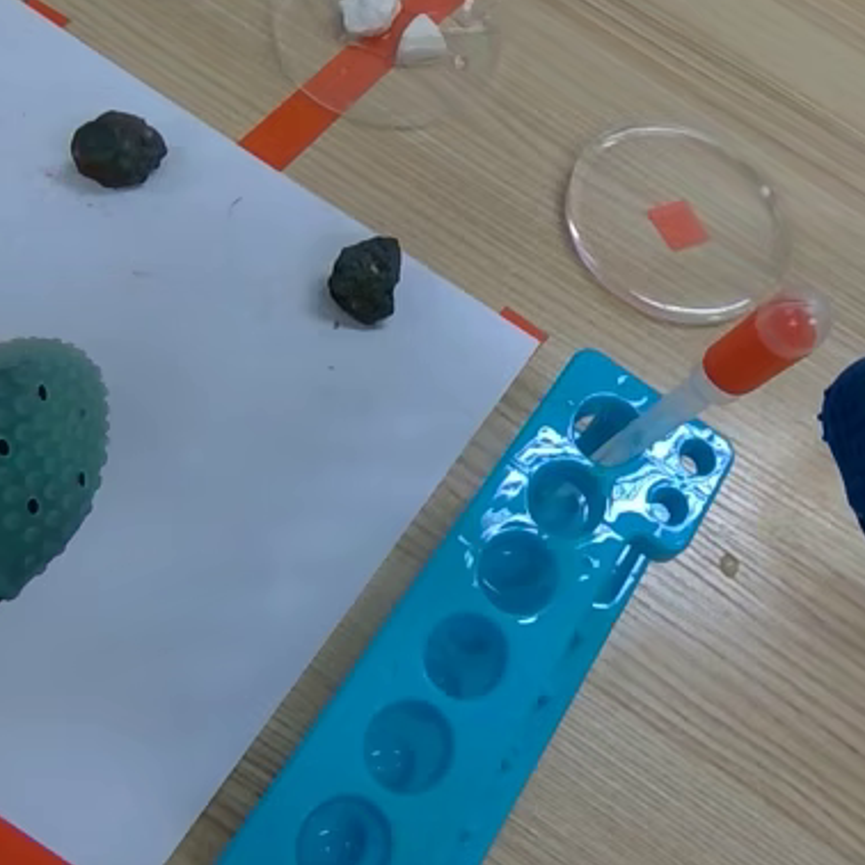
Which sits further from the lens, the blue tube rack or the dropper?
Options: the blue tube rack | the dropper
the blue tube rack
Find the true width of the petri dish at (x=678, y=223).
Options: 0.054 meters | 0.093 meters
0.093 meters
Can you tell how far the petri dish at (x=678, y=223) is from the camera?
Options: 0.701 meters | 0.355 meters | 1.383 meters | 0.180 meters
0.355 meters
